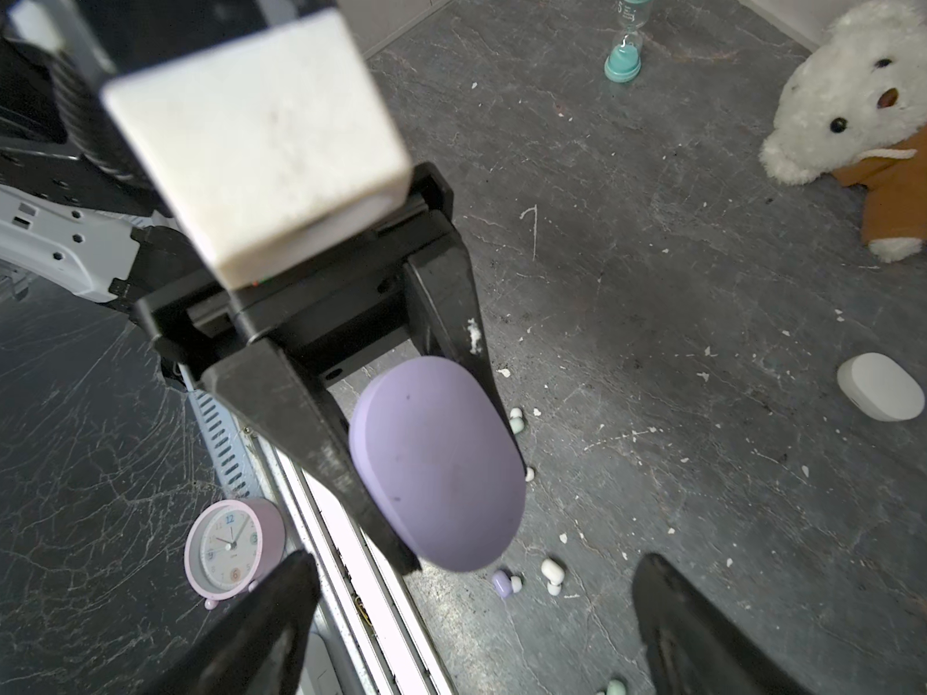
Judging by the image, how wide do you think the lilac oval charging case at pixel <435, 464> is (mm)? Answer: 41 millimetres.
Please tell me whether the lilac oval charging case at pixel <435, 464> or the white case at pixel <881, 386> is farther from the camera. Answer: The white case.
What's the overall length of the lilac oval charging case at pixel <435, 464> (mm)? Answer: 60 millimetres.
